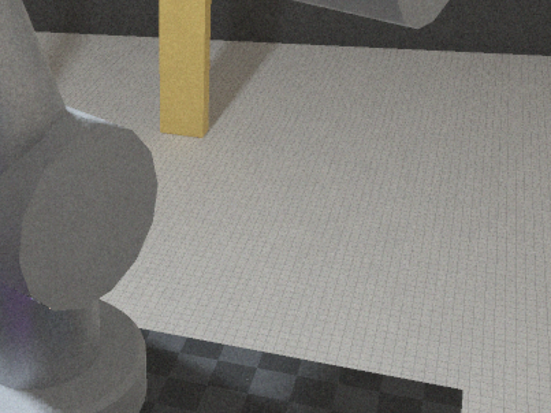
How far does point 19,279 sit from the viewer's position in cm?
45.1

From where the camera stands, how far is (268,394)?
58.7 cm

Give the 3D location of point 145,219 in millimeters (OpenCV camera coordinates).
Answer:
(-71, 7, 514)

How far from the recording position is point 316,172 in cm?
246.4

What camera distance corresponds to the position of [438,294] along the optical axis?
200.8cm

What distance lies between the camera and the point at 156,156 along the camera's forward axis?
98.52 inches

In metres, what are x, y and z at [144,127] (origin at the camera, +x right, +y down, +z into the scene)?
(-0.372, -0.224, 2.657)

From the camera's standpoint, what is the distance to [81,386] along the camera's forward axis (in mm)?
529

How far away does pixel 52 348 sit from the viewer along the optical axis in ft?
1.687

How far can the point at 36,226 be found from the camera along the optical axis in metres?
0.442

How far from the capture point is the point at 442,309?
6.436ft
